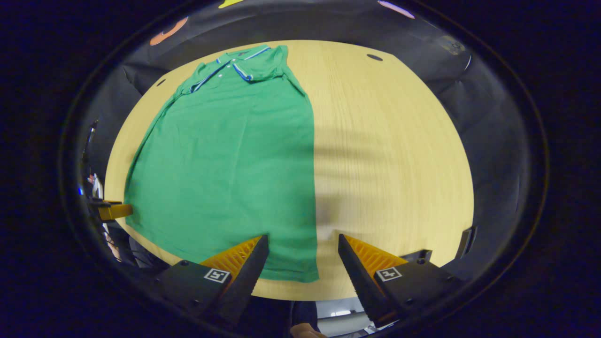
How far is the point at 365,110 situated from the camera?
0.201m

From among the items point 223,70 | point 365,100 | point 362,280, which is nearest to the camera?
point 362,280

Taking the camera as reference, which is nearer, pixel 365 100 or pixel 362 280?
pixel 362 280

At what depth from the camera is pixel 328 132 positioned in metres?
0.187

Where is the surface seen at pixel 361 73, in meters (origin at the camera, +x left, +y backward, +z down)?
(-0.133, -0.240, -0.247)

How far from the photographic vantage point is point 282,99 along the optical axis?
20.6 cm

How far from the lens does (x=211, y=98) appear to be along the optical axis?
0.706 ft

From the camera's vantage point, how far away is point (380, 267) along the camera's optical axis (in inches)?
2.90

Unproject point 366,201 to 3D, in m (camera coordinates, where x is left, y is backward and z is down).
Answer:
(-0.075, -0.159, 0.037)

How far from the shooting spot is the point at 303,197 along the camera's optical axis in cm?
16.1

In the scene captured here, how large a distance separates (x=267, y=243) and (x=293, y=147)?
0.128 meters

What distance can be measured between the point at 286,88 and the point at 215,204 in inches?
8.89

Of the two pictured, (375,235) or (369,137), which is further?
(369,137)

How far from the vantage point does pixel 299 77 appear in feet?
0.757

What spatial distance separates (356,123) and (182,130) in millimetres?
284

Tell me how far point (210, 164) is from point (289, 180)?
109mm

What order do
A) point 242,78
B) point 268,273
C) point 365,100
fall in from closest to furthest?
point 268,273, point 365,100, point 242,78

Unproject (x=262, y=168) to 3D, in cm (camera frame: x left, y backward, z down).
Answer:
(4.5, -17.1, -0.6)

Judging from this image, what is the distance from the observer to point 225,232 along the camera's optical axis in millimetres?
147

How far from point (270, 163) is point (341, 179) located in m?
0.085

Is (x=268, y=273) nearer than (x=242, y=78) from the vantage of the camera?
Yes

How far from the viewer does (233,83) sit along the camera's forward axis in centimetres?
22.7

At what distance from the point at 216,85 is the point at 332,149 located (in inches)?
11.26
